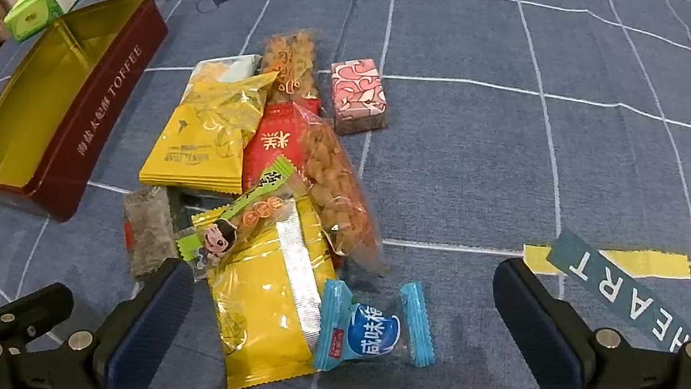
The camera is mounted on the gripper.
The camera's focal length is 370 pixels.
[request] If the camera pans left, will the blue checked cloth at (x=558, y=88) drift toward the middle of the frame?
[reply] no
[request] Numbering them 1 and 2 from the left in this photo, which gets number 1, the long yellow packet at (x=254, y=292) or the pink-wrapped block at (x=360, y=104)?
[reply] the long yellow packet
[request] If this photo were flipped vertically, which side would the blue checked cloth at (x=558, y=88) be on, left or right?
[reply] right
